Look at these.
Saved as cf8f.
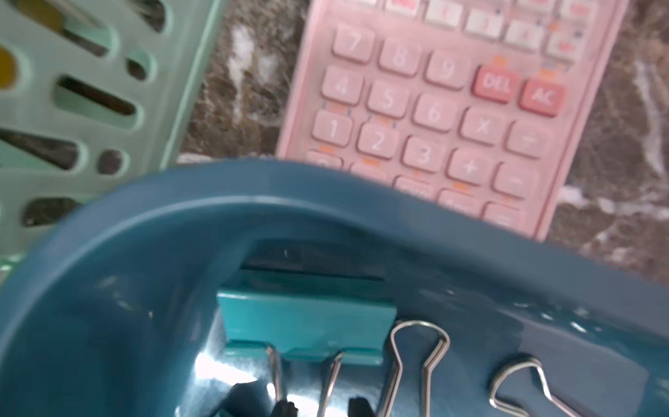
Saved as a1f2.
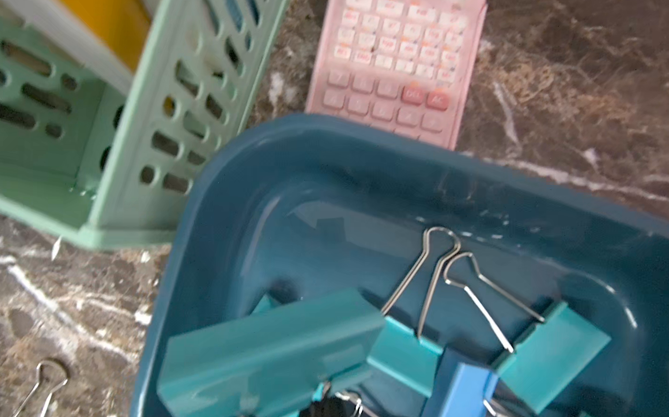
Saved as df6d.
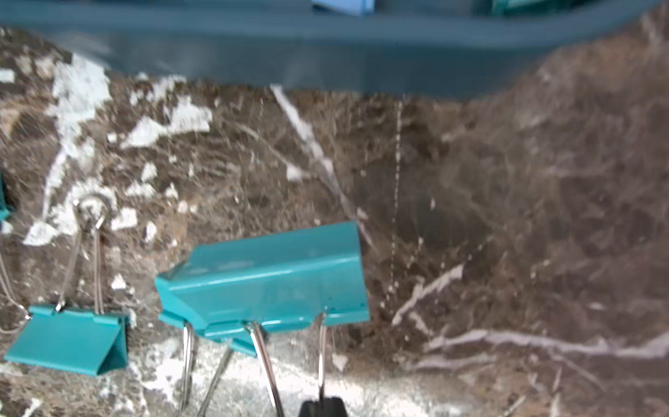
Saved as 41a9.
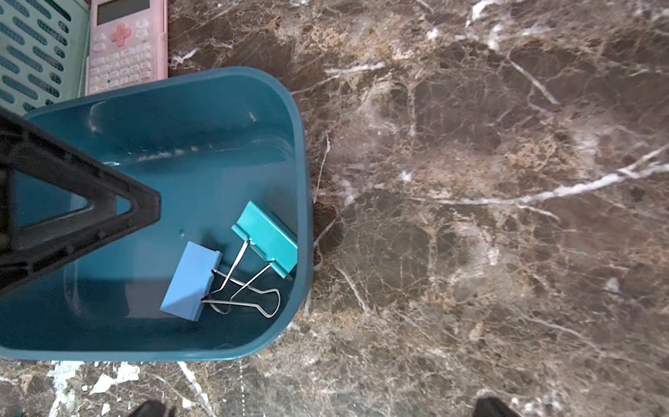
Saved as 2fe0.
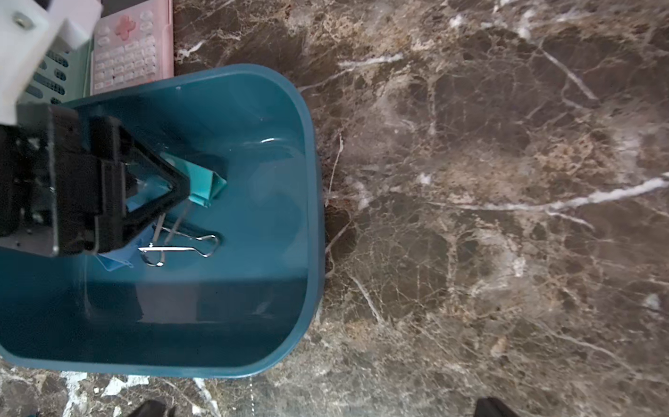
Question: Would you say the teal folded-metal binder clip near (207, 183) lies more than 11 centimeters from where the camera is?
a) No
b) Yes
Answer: b)

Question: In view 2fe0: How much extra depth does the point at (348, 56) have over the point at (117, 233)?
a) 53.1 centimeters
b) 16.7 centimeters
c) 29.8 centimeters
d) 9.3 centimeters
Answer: d)

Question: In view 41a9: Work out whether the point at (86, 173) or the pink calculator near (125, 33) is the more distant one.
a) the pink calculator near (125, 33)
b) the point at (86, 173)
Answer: a)

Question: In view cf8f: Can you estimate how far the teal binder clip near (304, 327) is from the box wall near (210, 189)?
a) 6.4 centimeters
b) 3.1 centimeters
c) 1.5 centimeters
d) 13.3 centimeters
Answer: a)

